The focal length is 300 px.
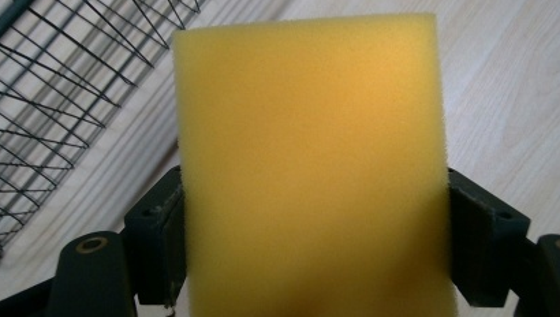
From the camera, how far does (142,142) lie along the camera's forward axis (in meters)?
0.16

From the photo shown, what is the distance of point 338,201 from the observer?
0.07m

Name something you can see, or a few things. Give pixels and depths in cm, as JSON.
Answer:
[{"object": "sponge", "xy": [312, 172], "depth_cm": 7.3}]

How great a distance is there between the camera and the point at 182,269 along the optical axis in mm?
77

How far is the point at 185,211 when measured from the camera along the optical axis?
7.9 cm

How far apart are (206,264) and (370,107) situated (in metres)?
0.06

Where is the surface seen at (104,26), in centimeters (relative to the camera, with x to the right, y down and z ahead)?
(-9.5, -7.1, 16.0)

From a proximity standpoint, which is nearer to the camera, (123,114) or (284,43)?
(284,43)

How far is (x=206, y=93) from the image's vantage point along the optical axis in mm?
73

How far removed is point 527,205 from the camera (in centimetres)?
16.2

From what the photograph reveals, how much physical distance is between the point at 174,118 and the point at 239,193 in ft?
0.33

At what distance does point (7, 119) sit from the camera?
153 millimetres

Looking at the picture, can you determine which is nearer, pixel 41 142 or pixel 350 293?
pixel 350 293

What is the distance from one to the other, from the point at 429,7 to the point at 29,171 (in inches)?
9.23

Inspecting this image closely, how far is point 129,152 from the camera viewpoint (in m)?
0.16

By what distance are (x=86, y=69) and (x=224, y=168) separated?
0.437 feet

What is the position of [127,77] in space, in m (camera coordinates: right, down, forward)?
(-0.081, -0.043, 0.159)
